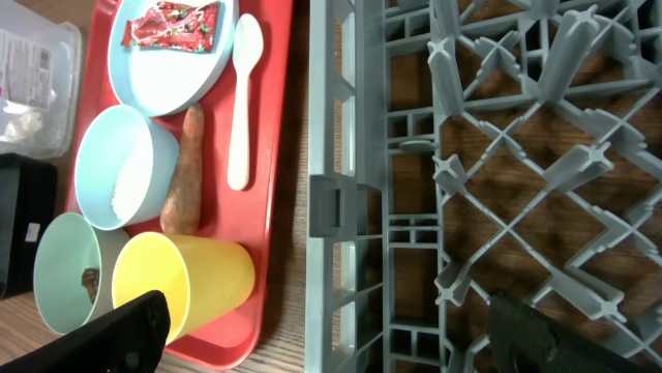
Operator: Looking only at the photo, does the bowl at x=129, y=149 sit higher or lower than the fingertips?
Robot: The bowl at x=129, y=149 is higher in the photo.
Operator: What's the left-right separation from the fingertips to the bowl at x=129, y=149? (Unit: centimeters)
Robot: Something like 21.2 centimeters left.
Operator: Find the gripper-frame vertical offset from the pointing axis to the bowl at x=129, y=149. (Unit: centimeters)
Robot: Move the gripper 4.1 centimeters down.
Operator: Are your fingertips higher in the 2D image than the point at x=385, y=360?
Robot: Yes.
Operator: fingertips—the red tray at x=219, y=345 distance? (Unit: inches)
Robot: 9.6 inches in a straight line.
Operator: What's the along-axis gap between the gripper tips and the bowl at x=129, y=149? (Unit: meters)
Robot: 0.264 meters more.
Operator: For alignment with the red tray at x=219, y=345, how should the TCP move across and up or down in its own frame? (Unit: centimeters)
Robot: You'd move 9.6 centimeters left and 17.9 centimeters down.
